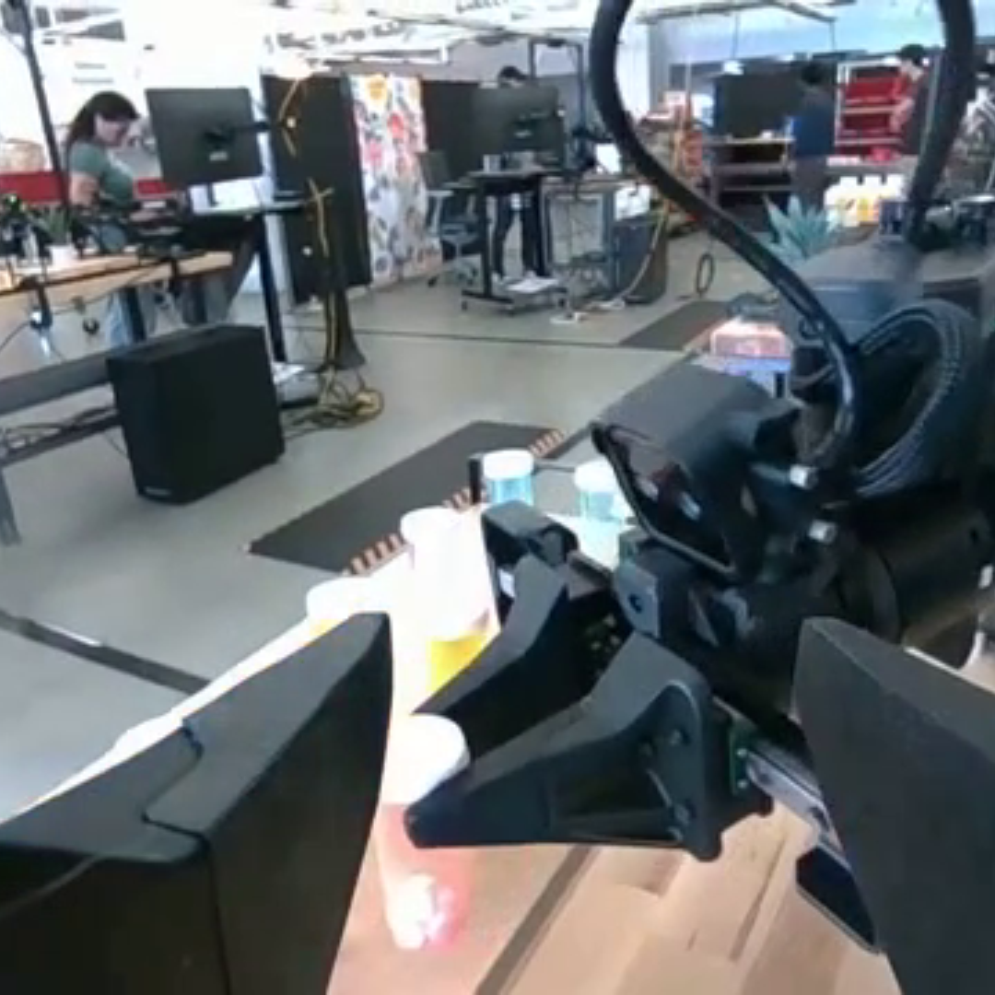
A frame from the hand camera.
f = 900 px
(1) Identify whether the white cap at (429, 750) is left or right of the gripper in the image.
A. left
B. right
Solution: A.
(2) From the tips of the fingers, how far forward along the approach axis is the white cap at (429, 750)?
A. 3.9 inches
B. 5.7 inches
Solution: A.
